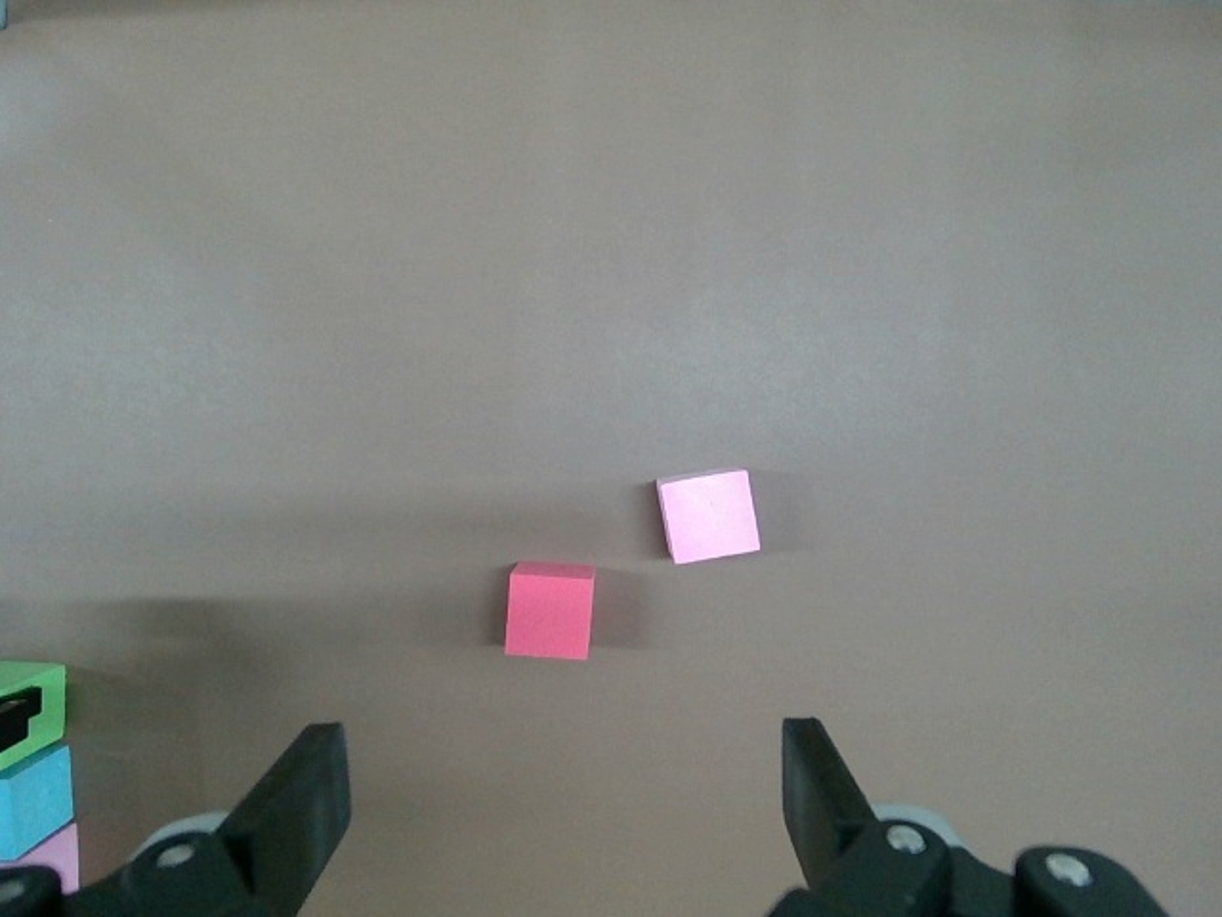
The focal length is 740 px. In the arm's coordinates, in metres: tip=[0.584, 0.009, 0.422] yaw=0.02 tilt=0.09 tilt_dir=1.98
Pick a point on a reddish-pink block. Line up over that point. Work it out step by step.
Reddish-pink block: pixel (548, 593)
Where the gripper would land: (616, 520)
Offset right in the image ≈ -0.047 m
Offset up in the image ≈ -0.045 m
Image right, in the arm's axes = (cos(yaw), sin(yaw)) = (cos(0.02), sin(0.02)) = (1.000, 0.020)
Image up, in the arm's axes = (-sin(yaw), cos(yaw)) = (-0.020, 1.000)
Move = offset right × image right + offset up × image up = -0.047 × (1.000, 0.020) + (-0.045) × (-0.020, 1.000) = (-0.046, -0.046) m
Target = tip + move = (0.584, 0.009) + (-0.046, -0.046) = (0.538, -0.037) m
Distance to move = √((-0.046)² + (-0.046)²) = 0.065 m
Lined up before moving (within 0.02 m)? 0.065 ≥ 0.02, so no
